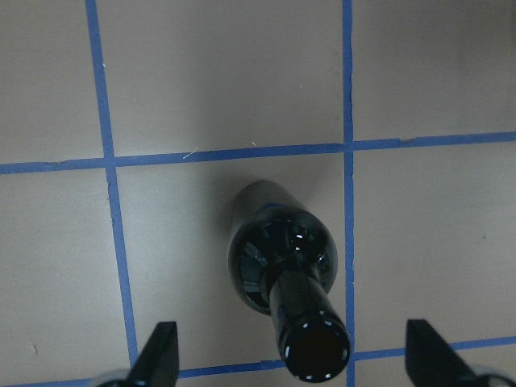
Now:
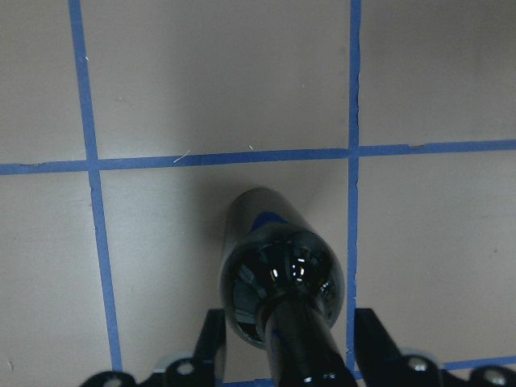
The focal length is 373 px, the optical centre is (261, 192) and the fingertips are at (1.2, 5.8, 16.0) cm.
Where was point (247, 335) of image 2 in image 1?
[254, 303]
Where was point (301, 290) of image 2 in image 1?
[299, 258]
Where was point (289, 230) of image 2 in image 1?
[289, 211]
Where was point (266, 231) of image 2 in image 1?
[268, 212]
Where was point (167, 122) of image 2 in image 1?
[177, 122]
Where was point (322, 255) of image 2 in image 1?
[319, 233]
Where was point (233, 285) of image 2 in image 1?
[240, 260]
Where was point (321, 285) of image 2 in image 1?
[317, 258]
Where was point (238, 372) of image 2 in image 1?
[244, 353]
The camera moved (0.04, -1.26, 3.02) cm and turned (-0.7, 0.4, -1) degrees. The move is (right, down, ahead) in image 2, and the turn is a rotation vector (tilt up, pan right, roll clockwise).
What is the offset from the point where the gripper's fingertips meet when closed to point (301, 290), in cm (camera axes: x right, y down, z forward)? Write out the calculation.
Match in image 1: (299, 258)
Lens distortion: small
Without the rotation = (299, 258) rotated by (0.7, -0.4, 1) degrees = (295, 254)
Parallax in y = 254 - 290 = -36 px
Pixels from centre = 254 - 192 = 62 px
Depth = (focal length * move down - pixels from centre * move ahead) / parallax = (373 * (-1.26) - 62 * 3.02) / (-36) = (-469.98 - 187.24) / (-36) = -657.22 / (-36) = 18.3 cm
Right of the camera = (x - centre x) * depth / focal length = (301 - 261) * 18.3 / 373 = 2.0 cm
Down from the camera = (y - centre y) * depth / focal length = (290 - 192) * 18.3 / 373 = 4.8 cm
From the fingertips = (right, down, depth) - fingertips = (2.0, 4.8, 18.3) - (1.2, 5.8, 16.0) = (0.8, -1.0, 2.3) cm
Between the fingers? no
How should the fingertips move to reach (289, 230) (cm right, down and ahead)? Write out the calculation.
Match in image 1: (289, 211)
Lens distortion: small
Without the rotation = (289, 211) rotated by (0.7, -0.4, 1) degrees = (286, 207)
Parallax in y = 207 - 230 = -23 px
Pixels from centre = 207 - 192 = 15 px
Depth = (focal length * move down - pixels from centre * move ahead) / parallax = (373 * (-1.26) - 15 * 3.02) / (-23) = (-469.98 - 45.3) / (-23) = -515.28 / (-23) = 22.4 cm
Right of the camera = (x - centre x) * depth / focal length = (289 - 261) * 22.4 / 373 = 1.7 cm
Down from the camera = (y - centre y) * depth / focal length = (230 - 192) * 22.4 / 373 = 2.3 cm
From the fingertips = (right, down, depth) - fingertips = (1.7, 2.3, 22.4) - (1.2, 5.8, 16.0) = (0.5, -3.5, 6.4) cm
Between the fingers? no
